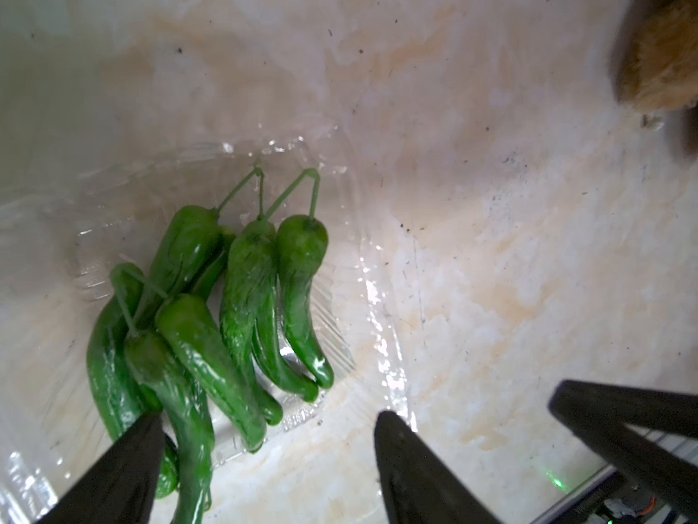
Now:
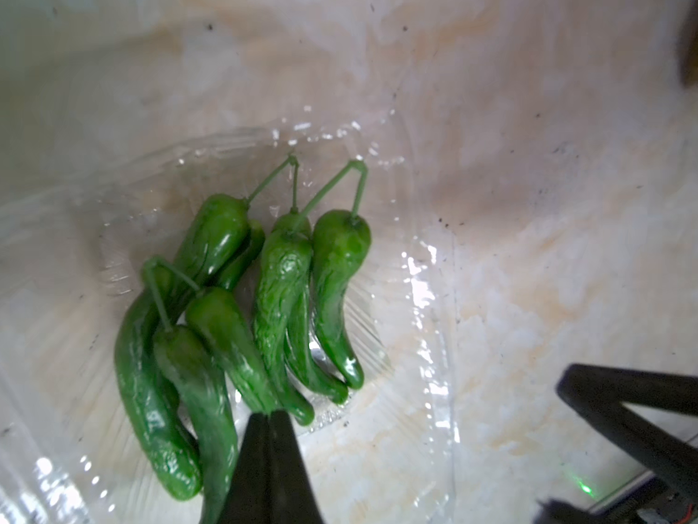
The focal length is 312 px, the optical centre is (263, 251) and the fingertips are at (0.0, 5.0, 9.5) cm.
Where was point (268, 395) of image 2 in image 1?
[236, 399]
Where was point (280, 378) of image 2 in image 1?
[249, 378]
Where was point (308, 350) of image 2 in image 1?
[278, 350]
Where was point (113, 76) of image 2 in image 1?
[87, 95]
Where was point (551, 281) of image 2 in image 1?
[509, 281]
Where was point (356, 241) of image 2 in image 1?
[314, 242]
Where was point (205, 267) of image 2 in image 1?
[181, 275]
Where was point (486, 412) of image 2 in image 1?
[455, 408]
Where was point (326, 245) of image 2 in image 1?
[288, 246]
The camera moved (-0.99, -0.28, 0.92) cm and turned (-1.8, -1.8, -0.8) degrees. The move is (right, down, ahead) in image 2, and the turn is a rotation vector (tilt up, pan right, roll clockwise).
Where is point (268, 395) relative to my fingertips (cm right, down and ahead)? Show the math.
Match in image 1: (236, 399)
Lens distortion: small
Corrected for the turn = (236, 399) rotated by (1.8, 1.8, 0.8) degrees = (244, 387)
Parallax in x = 244 - 268 = -24 px
Pixels from centre = 244 - 263 = -19 px
Depth = (focal length × move right - pixels from centre × move ahead) / parallax = (312 × (-0.99) - (-19) × 0.92) / (-24) = (-308.88 - (-17.48)) / (-24) = -291.4 / (-24) = 12.1 cm
Right of the camera ≈ 0.2 cm
Down from the camera ≈ 5.3 cm
Offset = (right, down, depth) - fingertips = (0.2, 5.3, 12.1) - (0.0, 5.0, 9.5) = (0.2, 0.3, 2.6) cm
Between the fingers? no
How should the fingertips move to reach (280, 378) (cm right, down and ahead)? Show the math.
Match in image 1: (249, 378)
Lens distortion: small
Corrected for the turn = (249, 378) rotated by (1.8, 1.8, 0.8) degrees = (257, 366)
Parallax in x = 257 - 280 = -23 px
Pixels from centre = 257 - 263 = -6 px
Depth = (focal length × move right - pixels from centre × move ahead) / parallax = (312 × (-0.99) - (-6) × 0.92) / (-23) = (-308.88 - (-5.52)) / (-23) = -303.36 / (-23) = 13.2 cm
Right of the camera ≈ 0.7 cm
Down from the camera ≈ 5.0 cm
Offset = (right, down, depth) - fingertips = (0.7, 5.0, 13.2) - (0.0, 5.0, 9.5) = (0.7, 0.0, 3.7) cm
Between the fingers? no
